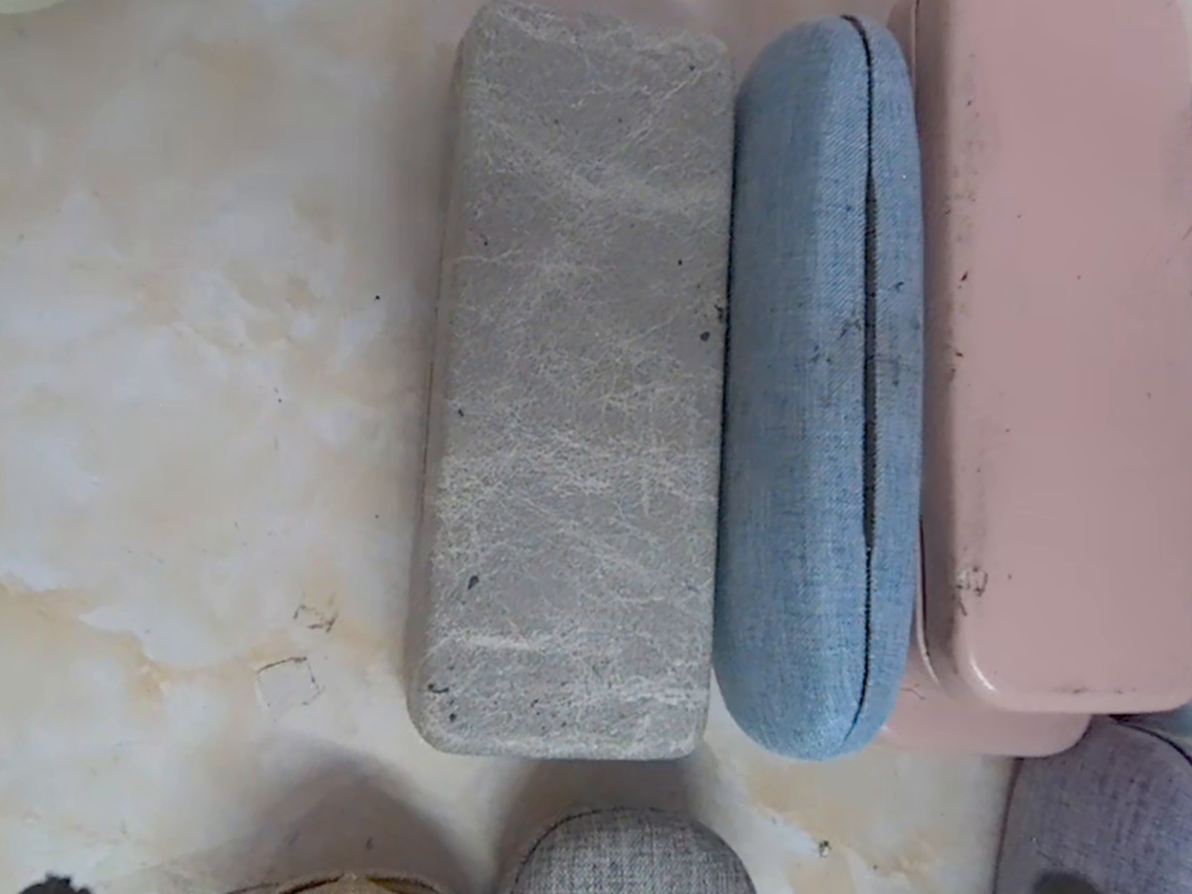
Along whichever side is longest, how long is the broad blue case at <828, 186>? (in inches)
Answer: 6 inches.
What is the depth value of the pink case at <1072, 591>? (in inches)
Answer: 8 inches.
i wonder if the broad blue case at <828, 186> is wider than 4 inches
Answer: Nope.
